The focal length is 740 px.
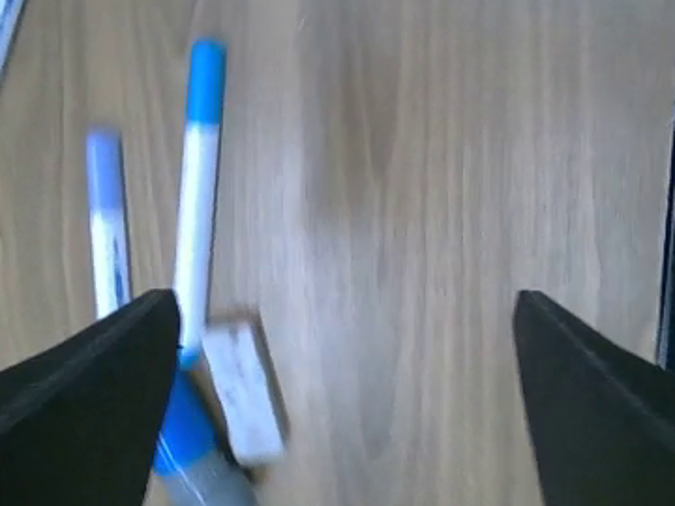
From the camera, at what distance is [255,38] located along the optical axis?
10.66 inches

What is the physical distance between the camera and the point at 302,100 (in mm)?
274

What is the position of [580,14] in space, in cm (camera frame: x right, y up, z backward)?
(8.8, 8.7, -25.8)

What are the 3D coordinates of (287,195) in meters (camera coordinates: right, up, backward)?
(-0.019, 0.022, -0.283)

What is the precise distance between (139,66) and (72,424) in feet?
0.66

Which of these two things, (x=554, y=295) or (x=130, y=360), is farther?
(x=554, y=295)

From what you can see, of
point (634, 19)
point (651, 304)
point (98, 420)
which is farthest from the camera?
point (651, 304)

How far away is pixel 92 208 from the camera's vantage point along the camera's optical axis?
0.927 ft

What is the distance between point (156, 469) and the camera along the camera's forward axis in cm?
28.8

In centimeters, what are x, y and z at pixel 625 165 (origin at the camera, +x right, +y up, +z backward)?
(10.8, 3.3, -26.9)

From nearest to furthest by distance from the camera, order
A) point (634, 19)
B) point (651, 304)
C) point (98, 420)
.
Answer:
1. point (98, 420)
2. point (634, 19)
3. point (651, 304)

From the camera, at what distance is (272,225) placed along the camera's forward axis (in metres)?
0.29

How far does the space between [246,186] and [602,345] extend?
192mm

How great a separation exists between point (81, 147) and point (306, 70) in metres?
0.09

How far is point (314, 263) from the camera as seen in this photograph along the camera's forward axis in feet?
0.94

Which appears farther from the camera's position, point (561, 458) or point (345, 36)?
point (345, 36)

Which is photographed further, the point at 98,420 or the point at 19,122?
the point at 19,122

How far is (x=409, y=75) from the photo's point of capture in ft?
0.88

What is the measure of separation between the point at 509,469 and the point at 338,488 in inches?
2.78

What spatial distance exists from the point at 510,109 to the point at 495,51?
0.87 inches

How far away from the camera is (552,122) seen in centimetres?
26.8

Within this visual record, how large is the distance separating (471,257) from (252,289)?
8.7cm

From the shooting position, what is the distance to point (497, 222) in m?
0.28
